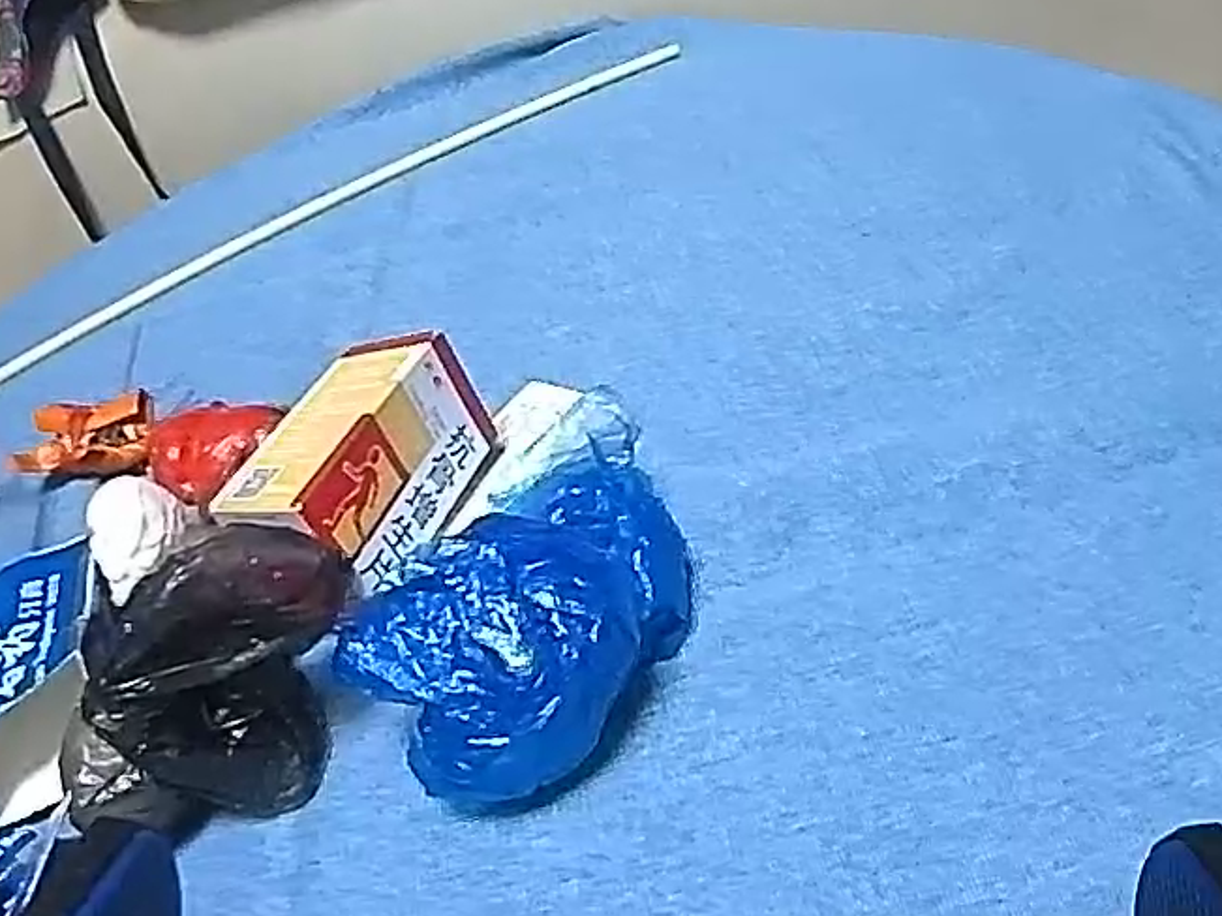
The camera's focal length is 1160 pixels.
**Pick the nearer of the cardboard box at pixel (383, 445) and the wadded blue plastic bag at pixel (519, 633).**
The wadded blue plastic bag

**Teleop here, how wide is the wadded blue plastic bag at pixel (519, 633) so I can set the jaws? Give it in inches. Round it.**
2 inches

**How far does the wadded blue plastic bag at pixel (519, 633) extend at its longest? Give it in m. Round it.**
0.10 metres

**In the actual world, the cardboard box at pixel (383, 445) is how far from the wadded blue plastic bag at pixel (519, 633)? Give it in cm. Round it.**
10 centimetres

